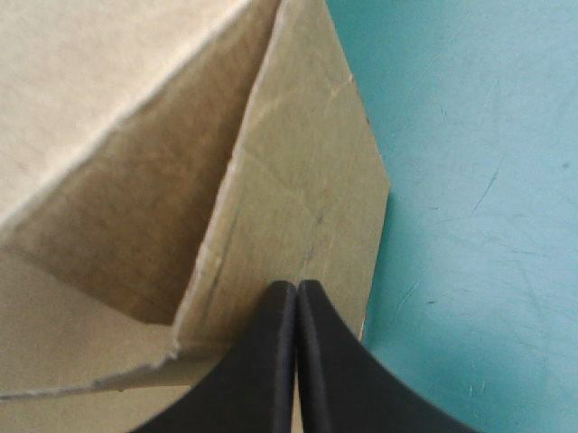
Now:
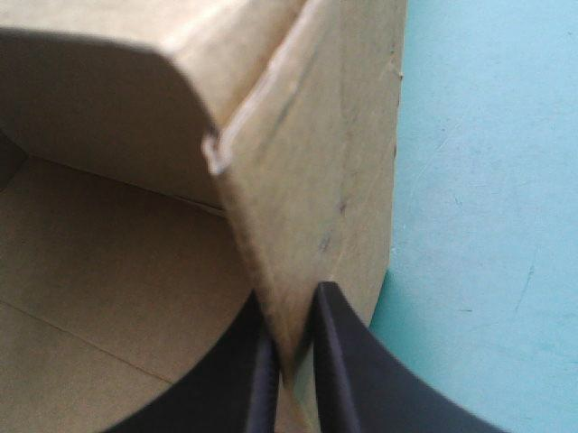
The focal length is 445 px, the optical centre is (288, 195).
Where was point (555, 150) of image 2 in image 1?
[542, 60]
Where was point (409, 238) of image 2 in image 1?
[396, 147]
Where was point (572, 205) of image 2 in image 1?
[544, 116]
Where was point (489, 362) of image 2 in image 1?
[445, 248]
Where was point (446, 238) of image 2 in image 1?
[428, 147]
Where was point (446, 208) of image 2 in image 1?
[432, 119]
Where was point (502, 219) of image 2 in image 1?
[479, 129]
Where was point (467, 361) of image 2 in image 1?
[429, 247]
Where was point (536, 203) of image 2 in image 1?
[512, 114]
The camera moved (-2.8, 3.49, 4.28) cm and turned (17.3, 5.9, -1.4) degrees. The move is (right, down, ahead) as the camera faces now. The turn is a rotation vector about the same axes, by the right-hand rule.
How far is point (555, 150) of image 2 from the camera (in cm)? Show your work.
Same point in image 1: (542, 60)
Lens distortion: small
With the camera's turn undone = (542, 60) rotated by (-17.3, -5.9, 1.4) degrees = (477, 207)
Parallax in x = 477 - 555 = -78 px
Pixels from centre = 477 - 288 = 189 px
Depth = (focal length × move right - pixels from centre × move ahead) / parallax = (445 × (-2.8) - 189 × 4.28) / (-78) = (-1246 - 808.92) / (-78) = -2054.92 / (-78) = 26.3 cm
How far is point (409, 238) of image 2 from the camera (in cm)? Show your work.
Same point in image 1: (396, 147)
Lens distortion: small
With the camera's turn undone = (396, 147) rotated by (-17.3, -5.9, 1.4) degrees = (349, 284)
Parallax in x = 349 - 409 = -60 px
Pixels from centre = 349 - 288 = 61 px
Depth = (focal length × move right - pixels from centre × move ahead) / parallax = (445 × (-2.8) - 61 × 4.28) / (-60) = (-1246 - 261.08) / (-60) = -1507.08 / (-60) = 25.1 cm
